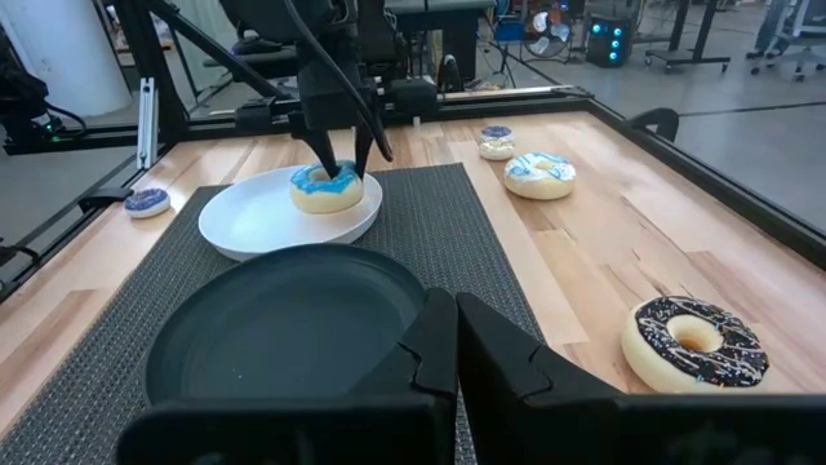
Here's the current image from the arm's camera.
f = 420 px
how far left right up down to get on the black plate at (285, 330) Answer: I'd say 0.109 meters to the left and 0.123 meters down.
